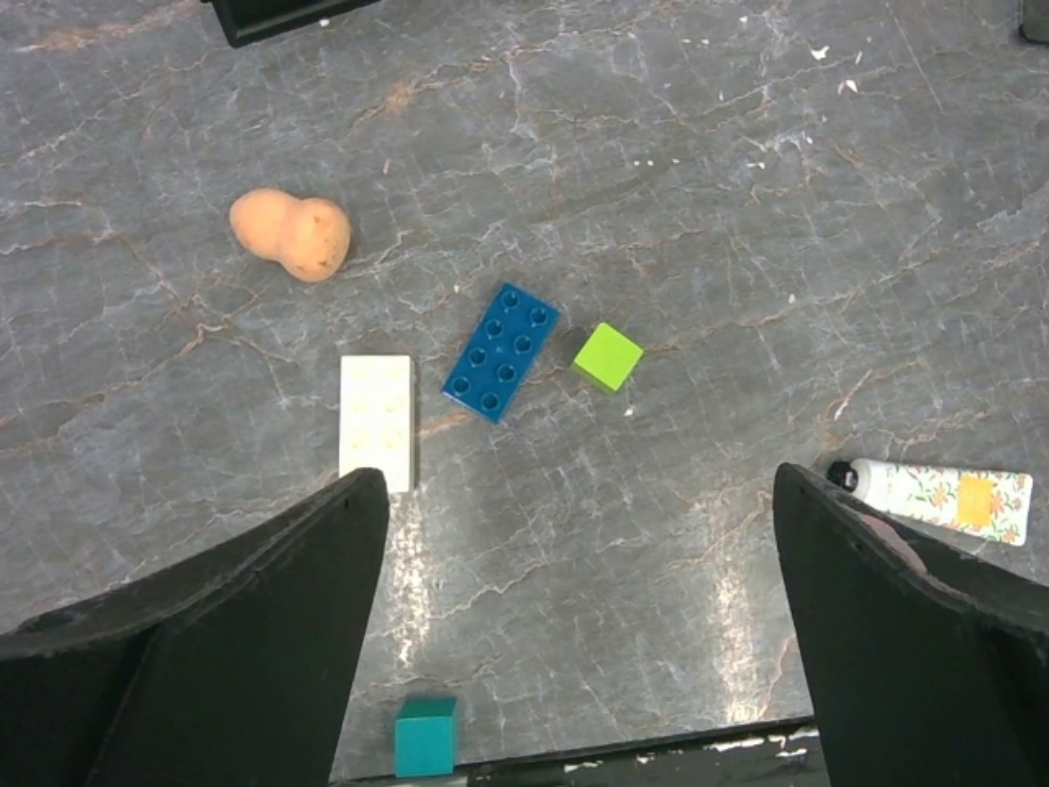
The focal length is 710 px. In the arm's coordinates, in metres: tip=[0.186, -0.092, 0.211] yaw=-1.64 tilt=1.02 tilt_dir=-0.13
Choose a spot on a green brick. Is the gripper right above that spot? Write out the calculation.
Green brick: pixel (607, 359)
Spot straight below the gripper: (541, 487)
Offset right in the image ≈ 0.030 m
Offset up in the image ≈ 0.059 m
Image right, in the arm's axes = (cos(yaw), sin(yaw)) = (cos(-1.64), sin(-1.64)) = (-0.069, -0.998)
Image up, in the arm's axes = (-sin(yaw), cos(yaw)) = (0.998, -0.069)
Move = offset right × image right + offset up × image up = 0.030 × (-0.069, -0.998) + 0.059 × (0.998, -0.069) = (0.057, -0.034) m
Goal = tip + move = (0.186, -0.092) + (0.057, -0.034) = (0.243, -0.126) m
Length of the move = √(0.057² + (-0.034)²) = 0.066 m
Lined up (within 0.02 m)? 0.066 ≥ 0.02, so no
